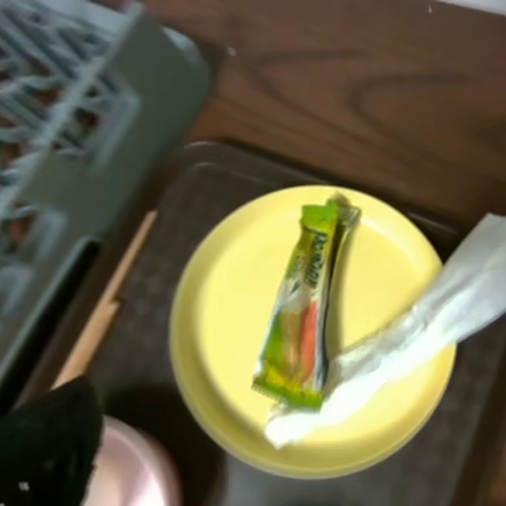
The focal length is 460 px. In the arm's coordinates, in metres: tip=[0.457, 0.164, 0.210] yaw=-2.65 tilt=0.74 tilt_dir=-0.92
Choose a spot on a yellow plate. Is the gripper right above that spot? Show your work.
Yellow plate: pixel (229, 281)
Where the gripper would land: (361, 402)
Gap right in the picture ≈ -0.092 m
Gap up in the picture ≈ 0.081 m
Picture right, in the arm's axes = (cos(yaw), sin(yaw)) = (cos(-2.65), sin(-2.65)) = (-0.882, -0.472)
Picture up, in the arm's axes = (-sin(yaw), cos(yaw)) = (0.472, -0.882)
Move = gap right × picture right + gap up × picture up = -0.092 × (-0.882, -0.472) + 0.081 × (0.472, -0.882) = (0.119, -0.028) m
Target = tip + move = (0.457, 0.164) + (0.119, -0.028) = (0.576, 0.136) m
Distance to move = √(0.119² + (-0.028)²) = 0.122 m
Lined up (within 0.02 m)? 0.122 ≥ 0.02, so no
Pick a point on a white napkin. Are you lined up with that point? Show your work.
White napkin: pixel (498, 264)
Where the gripper would land: (361, 402)
Gap right in the picture ≈ 0.082 m
Gap up in the picture ≈ 0.076 m
Picture right, in the arm's axes = (cos(yaw), sin(yaw)) = (cos(-2.65), sin(-2.65)) = (-0.882, -0.472)
Picture up, in the arm's axes = (-sin(yaw), cos(yaw)) = (0.472, -0.882)
Move = gap right × picture right + gap up × picture up = 0.082 × (-0.882, -0.472) + 0.076 × (0.472, -0.882) = (-0.036, -0.106) m
Target = tip + move = (0.457, 0.164) + (-0.036, -0.106) = (0.421, 0.058) m
Distance to move = √((-0.036)² + (-0.106)²) = 0.112 m
Lined up (within 0.02 m)? 0.112 ≥ 0.02, so no
